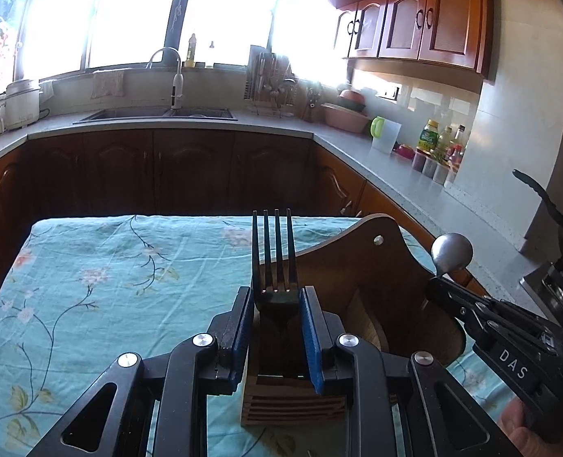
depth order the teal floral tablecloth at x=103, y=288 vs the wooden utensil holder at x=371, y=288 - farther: teal floral tablecloth
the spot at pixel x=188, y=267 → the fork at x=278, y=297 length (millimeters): 241
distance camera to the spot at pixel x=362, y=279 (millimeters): 157
